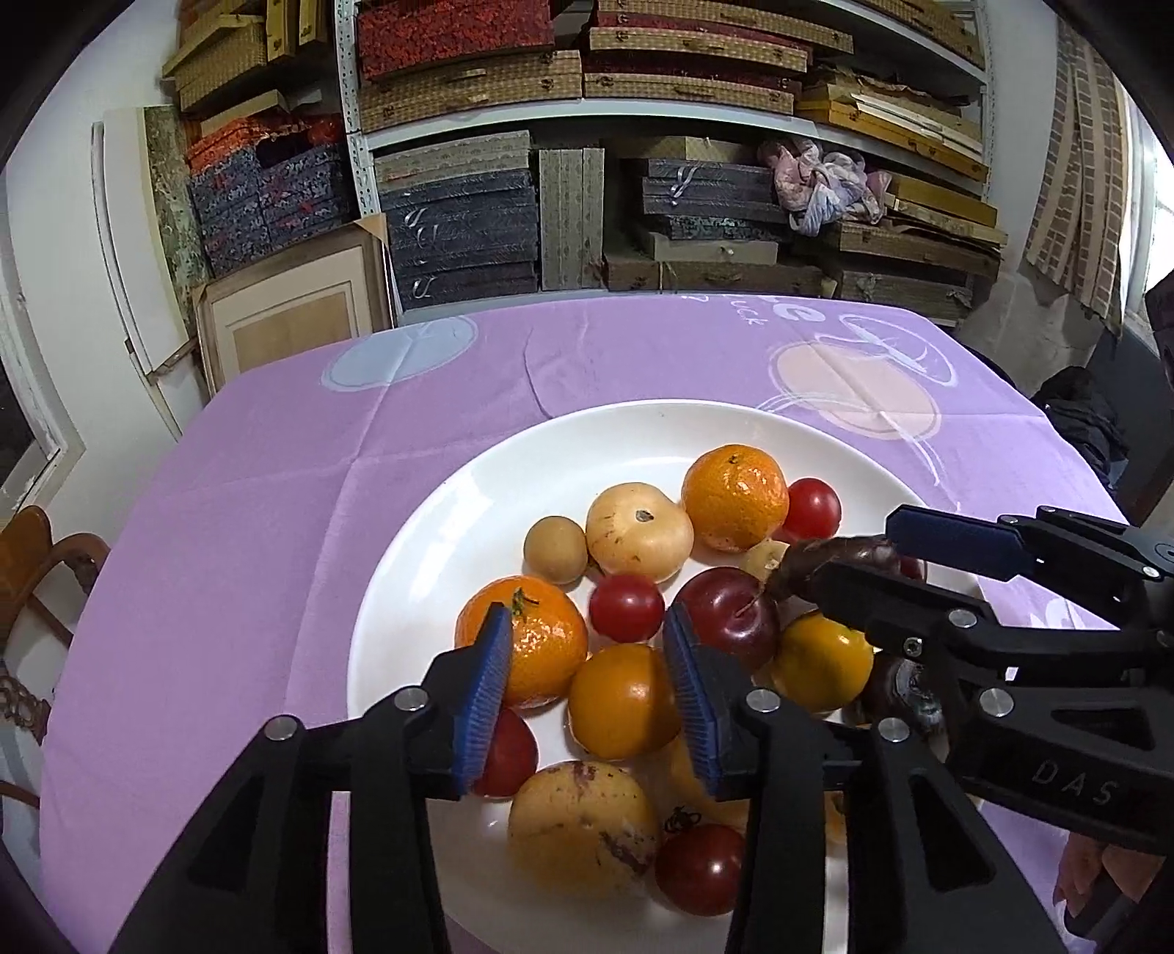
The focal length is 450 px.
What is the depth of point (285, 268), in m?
0.85
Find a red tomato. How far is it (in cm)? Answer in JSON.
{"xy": [511, 763], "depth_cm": 11.8}
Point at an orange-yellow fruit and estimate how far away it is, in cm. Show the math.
Pixel: (735, 498)
Edge pixels: (714, 449), (757, 543)
Apparent size = sqrt((757 - 714)^2 + (543 - 449)^2) = 103 px
True size: about 4.4 cm
Distance from the camera = focal length * true size / apparent size = 450 * 4.4 / 103 = 19.2 cm
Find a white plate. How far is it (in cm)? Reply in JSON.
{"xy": [462, 538], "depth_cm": 19.6}
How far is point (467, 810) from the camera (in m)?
0.12
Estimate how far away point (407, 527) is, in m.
0.18
